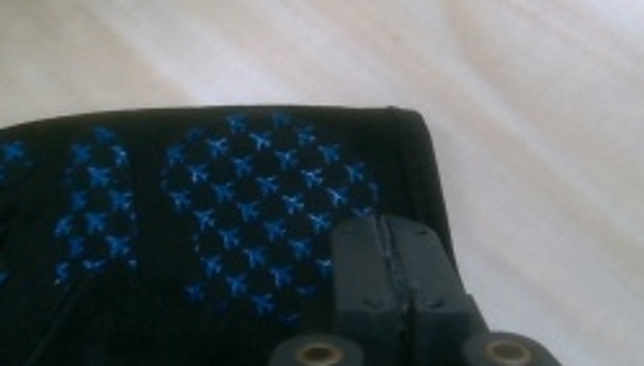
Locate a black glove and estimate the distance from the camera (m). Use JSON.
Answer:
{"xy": [142, 251], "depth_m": 0.096}

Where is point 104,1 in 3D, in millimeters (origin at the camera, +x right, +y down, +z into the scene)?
(-57, -47, 150)

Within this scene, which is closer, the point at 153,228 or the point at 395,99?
the point at 153,228

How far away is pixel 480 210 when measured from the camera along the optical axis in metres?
0.12

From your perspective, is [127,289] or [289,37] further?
[289,37]

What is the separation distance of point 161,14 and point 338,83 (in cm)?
5.0

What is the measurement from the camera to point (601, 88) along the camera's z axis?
0.446 ft

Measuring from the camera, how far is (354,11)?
0.15 metres

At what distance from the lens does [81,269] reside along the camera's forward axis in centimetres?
9.4

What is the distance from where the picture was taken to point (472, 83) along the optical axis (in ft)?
0.45

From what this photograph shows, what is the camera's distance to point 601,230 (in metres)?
0.12

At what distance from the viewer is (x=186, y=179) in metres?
0.10

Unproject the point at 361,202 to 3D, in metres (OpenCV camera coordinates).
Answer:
(0.007, 0.004, 0.100)

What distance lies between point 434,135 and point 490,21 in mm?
36

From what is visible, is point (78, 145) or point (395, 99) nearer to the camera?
point (78, 145)

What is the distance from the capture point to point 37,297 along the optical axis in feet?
0.31

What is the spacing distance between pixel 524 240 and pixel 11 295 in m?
0.10

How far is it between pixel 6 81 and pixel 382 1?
0.316ft
